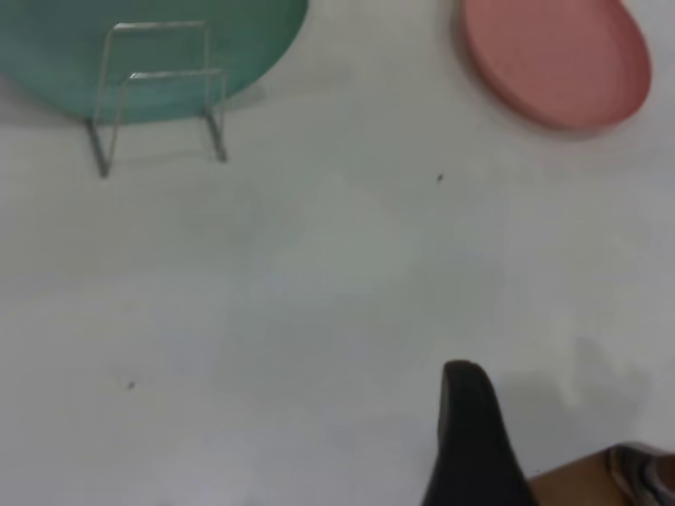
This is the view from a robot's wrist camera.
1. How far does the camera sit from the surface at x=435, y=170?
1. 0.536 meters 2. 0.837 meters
1.
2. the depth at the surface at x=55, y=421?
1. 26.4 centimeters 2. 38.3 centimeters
2.
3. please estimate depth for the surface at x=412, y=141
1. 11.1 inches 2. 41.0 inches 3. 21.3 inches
3.
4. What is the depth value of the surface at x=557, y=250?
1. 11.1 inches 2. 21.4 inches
2.
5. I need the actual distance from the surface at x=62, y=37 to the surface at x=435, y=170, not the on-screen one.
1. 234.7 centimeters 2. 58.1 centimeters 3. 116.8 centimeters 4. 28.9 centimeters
4.
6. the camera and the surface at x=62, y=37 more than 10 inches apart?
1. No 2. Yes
2.
